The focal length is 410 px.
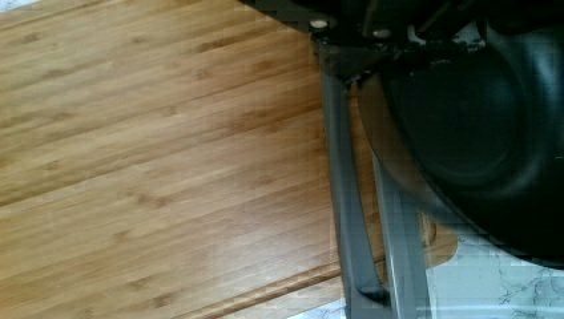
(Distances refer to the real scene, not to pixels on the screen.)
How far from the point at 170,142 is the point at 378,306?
0.186m

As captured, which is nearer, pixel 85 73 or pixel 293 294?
pixel 293 294

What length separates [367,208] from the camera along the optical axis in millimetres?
290

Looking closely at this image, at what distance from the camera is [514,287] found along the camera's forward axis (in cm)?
29.7

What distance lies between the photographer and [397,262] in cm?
22.4

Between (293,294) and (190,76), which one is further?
(190,76)

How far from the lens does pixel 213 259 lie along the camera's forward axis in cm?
29.1

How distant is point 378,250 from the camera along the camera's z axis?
0.915 feet

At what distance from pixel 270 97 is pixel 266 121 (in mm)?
20

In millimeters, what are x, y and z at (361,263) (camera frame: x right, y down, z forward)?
(48, 72, 273)

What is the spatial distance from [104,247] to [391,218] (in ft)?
0.661

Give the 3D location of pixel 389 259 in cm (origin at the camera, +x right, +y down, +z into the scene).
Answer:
(5.5, 5.8, 22.6)

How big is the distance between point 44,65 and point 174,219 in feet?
0.537

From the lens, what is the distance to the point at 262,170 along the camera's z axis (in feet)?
1.000

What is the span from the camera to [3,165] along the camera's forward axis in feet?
1.008

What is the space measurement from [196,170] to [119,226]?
67 millimetres

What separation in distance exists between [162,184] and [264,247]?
0.289 feet

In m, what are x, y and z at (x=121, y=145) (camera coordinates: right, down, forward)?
(-0.125, -0.007, 0.310)

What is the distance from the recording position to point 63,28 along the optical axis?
33.2 centimetres

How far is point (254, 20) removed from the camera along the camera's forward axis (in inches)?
13.06

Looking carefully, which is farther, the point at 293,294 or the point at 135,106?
the point at 135,106
